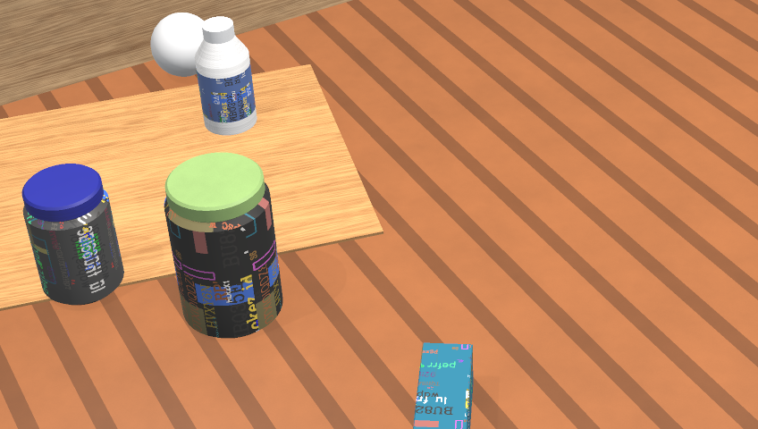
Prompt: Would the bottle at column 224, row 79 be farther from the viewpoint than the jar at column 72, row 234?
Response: yes

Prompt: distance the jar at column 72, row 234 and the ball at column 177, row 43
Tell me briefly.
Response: 35.3 cm

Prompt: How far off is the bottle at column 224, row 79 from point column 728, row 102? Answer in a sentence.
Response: I'd say 49.8 cm.

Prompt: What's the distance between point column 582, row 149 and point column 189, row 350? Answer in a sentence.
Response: They're about 43.6 cm apart.

